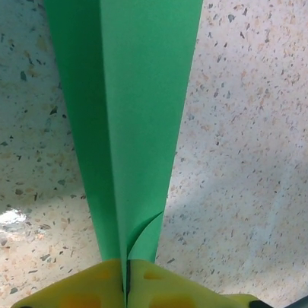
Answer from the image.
(1) Calculate the gripper-frame translation, excluding approach, that aligns the gripper with the sharp folded bright-green paper @ (132, 98). (Unit: cm) Format: JSON Positive means right and up.
Solution: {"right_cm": 0.1, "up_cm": 4.4}
(2) Depth estimate for the sharp folded bright-green paper @ (132, 98), please. (Unit: cm) Format: JSON
Solution: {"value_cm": 11.5}
